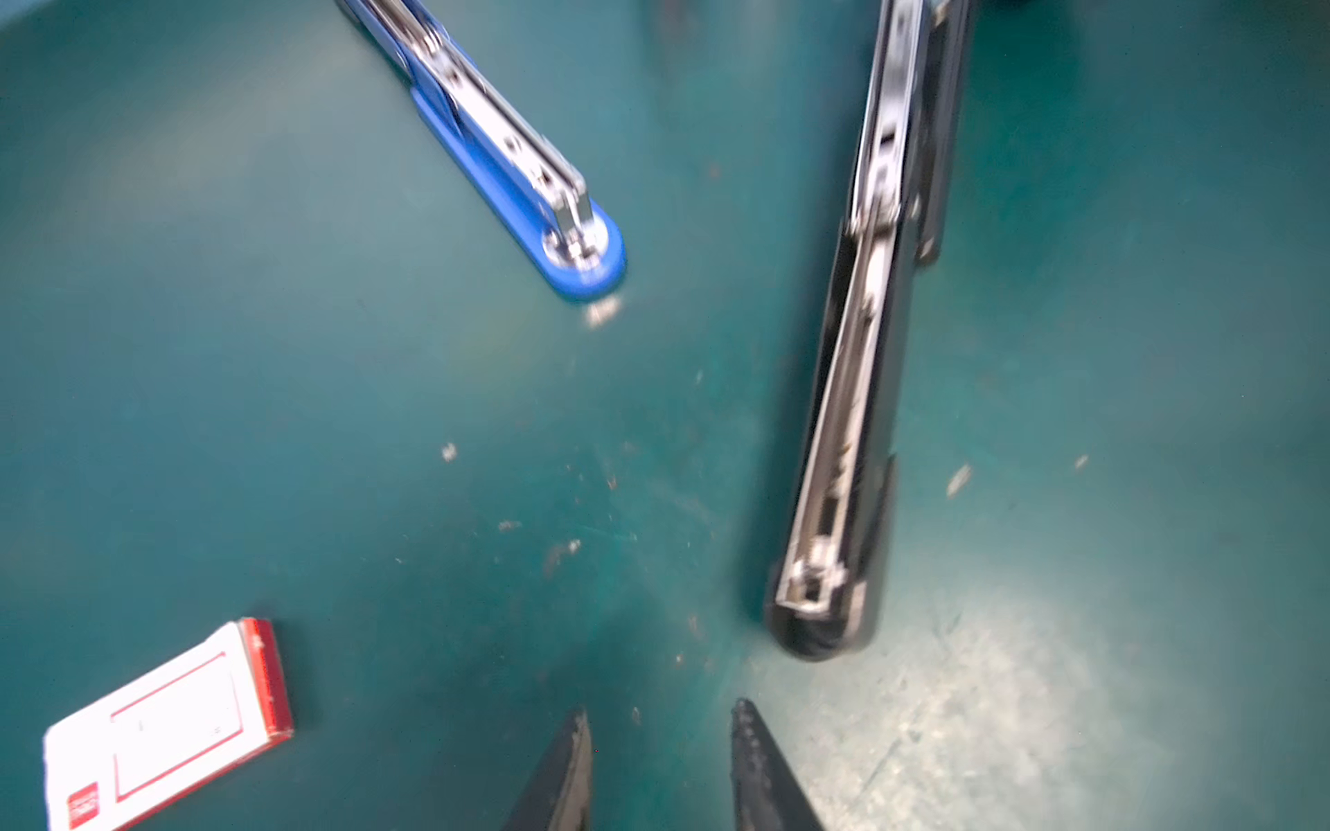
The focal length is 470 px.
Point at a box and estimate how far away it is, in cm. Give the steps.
Location: (191, 719)
Edges: (135, 681), (194, 789)
Size in pixels = √((194 − 135)² + (789 − 681)²) = 123 px
True size ≈ 4.1 cm
Depth = focal length × true size / size in pixels = 470 × 4.1 / 123 = 15.7 cm
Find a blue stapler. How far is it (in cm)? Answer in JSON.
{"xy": [533, 188], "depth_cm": 18.0}
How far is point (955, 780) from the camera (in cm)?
13.7
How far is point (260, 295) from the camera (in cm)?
21.2
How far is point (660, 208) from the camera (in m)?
0.210
